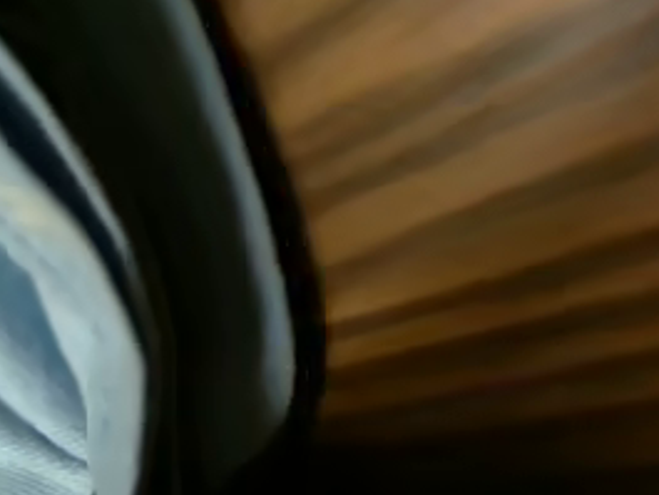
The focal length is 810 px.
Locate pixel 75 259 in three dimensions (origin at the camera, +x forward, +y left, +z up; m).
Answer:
(0.083, 0.027, -0.001)

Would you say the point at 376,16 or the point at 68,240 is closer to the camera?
the point at 376,16

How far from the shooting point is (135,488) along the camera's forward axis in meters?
0.085

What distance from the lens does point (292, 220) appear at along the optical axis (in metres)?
0.073

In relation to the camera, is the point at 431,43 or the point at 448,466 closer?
the point at 431,43

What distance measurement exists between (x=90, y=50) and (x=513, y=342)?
0.045 meters

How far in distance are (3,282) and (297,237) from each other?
0.045m

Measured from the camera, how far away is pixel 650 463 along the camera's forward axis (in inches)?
2.67

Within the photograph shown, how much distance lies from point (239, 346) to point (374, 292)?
1.7cm

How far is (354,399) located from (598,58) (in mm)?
40

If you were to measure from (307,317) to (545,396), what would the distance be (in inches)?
0.86

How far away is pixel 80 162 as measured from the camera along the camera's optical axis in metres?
0.077

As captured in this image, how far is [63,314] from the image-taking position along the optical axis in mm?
90

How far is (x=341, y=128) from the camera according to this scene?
6.5 centimetres

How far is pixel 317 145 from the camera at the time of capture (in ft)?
0.221

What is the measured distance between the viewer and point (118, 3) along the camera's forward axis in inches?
2.70

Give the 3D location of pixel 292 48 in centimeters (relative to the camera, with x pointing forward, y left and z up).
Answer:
(6.4, 0.3, 1.6)

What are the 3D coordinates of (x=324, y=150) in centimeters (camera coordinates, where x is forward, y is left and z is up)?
(6.7, 0.1, 0.8)

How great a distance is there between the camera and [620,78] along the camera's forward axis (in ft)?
0.177
